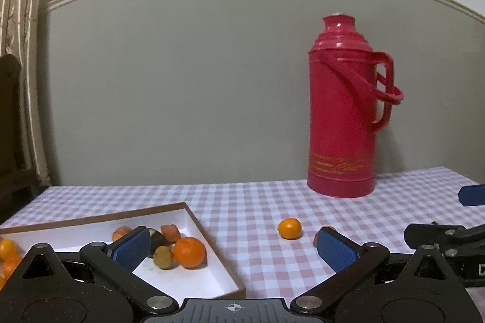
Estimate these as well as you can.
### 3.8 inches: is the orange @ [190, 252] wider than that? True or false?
False

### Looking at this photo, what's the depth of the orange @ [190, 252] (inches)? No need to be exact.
11

